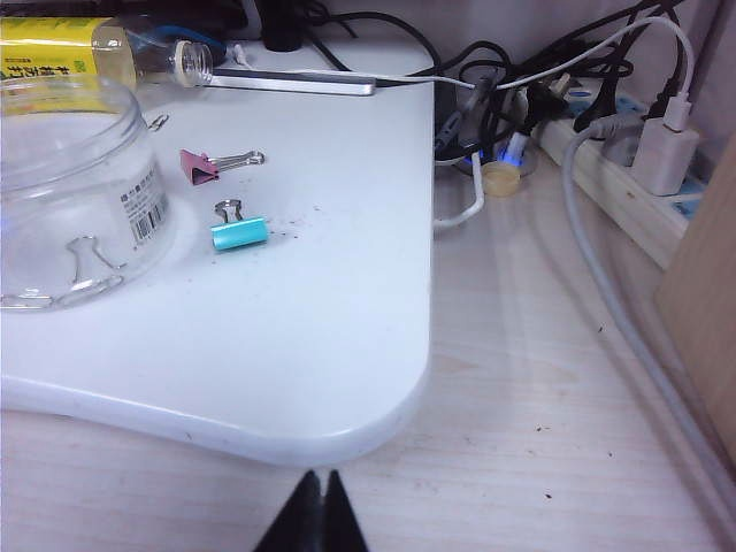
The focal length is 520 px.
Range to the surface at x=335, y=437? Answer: The depth is 18.0 cm.
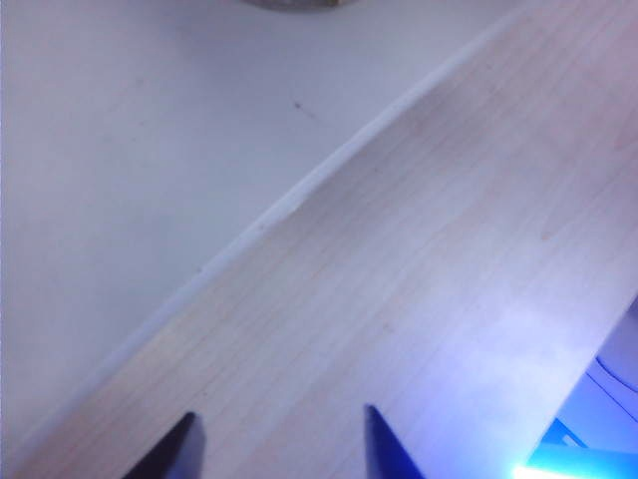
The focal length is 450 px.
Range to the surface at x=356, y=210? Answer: The depth is 22.4 cm.
